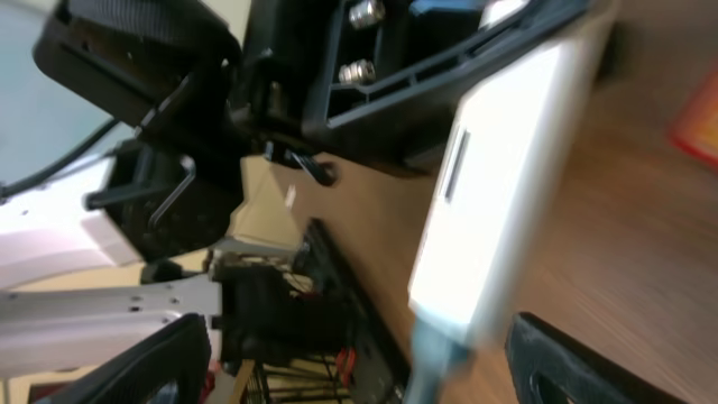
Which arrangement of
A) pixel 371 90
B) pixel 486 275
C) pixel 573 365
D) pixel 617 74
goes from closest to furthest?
pixel 573 365
pixel 486 275
pixel 371 90
pixel 617 74

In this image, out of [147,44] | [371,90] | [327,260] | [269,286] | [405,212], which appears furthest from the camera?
[327,260]

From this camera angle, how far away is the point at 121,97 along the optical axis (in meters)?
0.185

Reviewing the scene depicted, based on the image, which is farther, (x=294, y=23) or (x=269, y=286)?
(x=269, y=286)

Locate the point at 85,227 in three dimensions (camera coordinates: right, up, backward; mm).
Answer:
(-170, -14, -228)

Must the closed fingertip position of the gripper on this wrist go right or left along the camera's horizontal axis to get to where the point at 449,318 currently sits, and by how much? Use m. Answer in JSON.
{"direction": "right", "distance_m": 0.025}

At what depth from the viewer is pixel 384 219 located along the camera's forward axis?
1.465 feet

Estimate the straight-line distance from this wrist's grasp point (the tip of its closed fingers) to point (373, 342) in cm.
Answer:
30.2

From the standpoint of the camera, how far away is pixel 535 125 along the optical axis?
0.295 feet

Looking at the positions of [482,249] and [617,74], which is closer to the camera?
[482,249]

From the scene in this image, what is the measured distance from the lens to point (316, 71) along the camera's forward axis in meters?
0.135

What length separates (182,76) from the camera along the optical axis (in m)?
0.182

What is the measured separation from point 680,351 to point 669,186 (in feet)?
0.294

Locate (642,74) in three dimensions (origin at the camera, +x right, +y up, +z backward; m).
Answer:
(0.183, 0.084, -0.234)

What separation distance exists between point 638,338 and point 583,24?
19.9 cm

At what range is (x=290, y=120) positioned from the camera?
137mm

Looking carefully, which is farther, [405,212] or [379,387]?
[405,212]

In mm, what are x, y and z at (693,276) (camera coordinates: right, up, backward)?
(177, -38, -192)

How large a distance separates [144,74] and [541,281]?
277mm

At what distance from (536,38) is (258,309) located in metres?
0.315

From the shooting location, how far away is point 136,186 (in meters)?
0.226

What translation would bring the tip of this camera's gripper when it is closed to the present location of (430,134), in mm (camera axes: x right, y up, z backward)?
(25, 55, -30)

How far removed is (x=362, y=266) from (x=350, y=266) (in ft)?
0.096

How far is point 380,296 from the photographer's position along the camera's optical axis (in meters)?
0.421

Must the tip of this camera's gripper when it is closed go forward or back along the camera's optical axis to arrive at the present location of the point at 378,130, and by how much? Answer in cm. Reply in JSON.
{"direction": "forward", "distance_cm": 2.5}

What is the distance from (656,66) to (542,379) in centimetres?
24.3

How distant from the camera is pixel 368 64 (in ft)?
0.399
